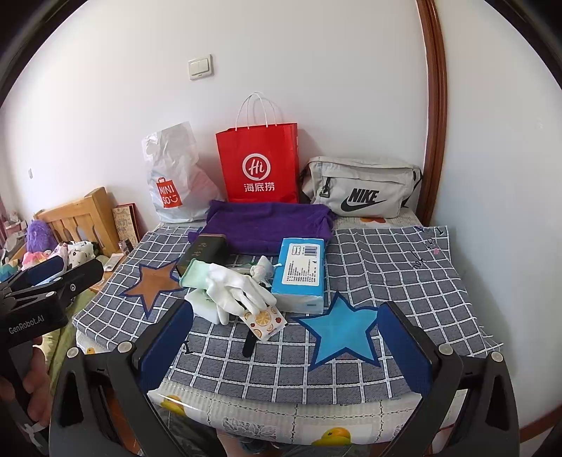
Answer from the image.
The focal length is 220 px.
Query: How far is the blue tissue pack at (x=302, y=269) from where the picture was taken? Report lengths in meters. Answer in JSON.
Result: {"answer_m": 0.395}
Query: How far is the point at (x=362, y=289) from where the picture was taken? Report lengths in meters. Answer in JSON.
Result: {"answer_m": 0.408}
Query: How far is the nike pouch at (x=362, y=192) from where the picture was taken? Report lengths in meters. Answer in JSON.
Result: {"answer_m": 0.603}
Query: How far is the point at (x=367, y=341) from where the picture was taken? Report lengths in meters. Answer in JSON.
Result: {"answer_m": 0.314}
